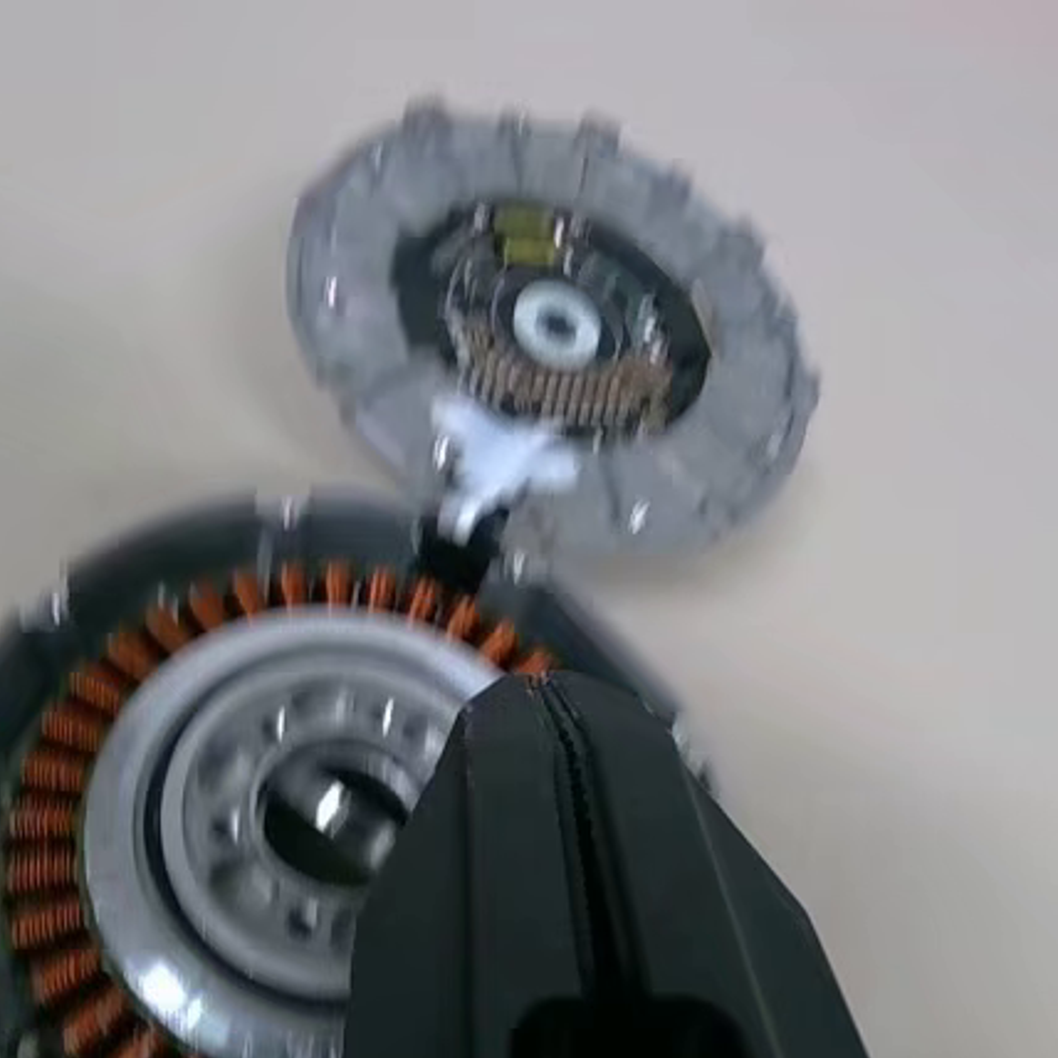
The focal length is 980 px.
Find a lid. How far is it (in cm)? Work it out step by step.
Location: (542, 327)
Opposite edges: (376, 131), (727, 526)
Apparent size = √((727 - 376)² + (526 - 131)²) = 528 px
True size ≈ 9.3 cm
Depth = focal length · true size / apparent size = 980 · 9.3 / 528 = 17.3 cm
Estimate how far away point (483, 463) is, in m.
0.146
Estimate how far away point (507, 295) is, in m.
0.171
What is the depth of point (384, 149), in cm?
17.1
